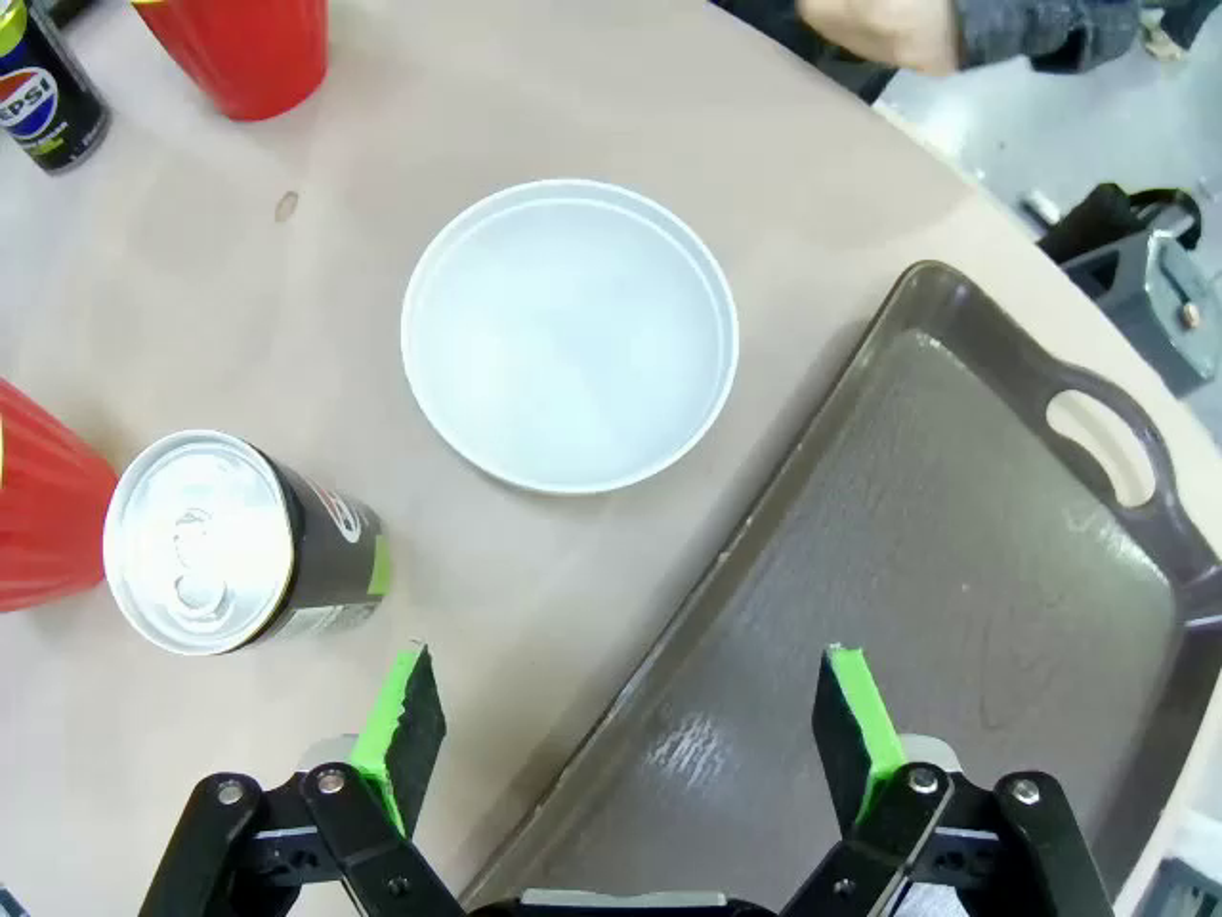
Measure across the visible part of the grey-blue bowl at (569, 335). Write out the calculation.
Actual span: about 11.4 cm
Edge pixels: (401, 337), (737, 337)
Span in pixels = 737 - 401 = 336 px
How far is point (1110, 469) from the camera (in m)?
0.30
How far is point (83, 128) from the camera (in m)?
0.25
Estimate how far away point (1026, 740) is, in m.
0.27
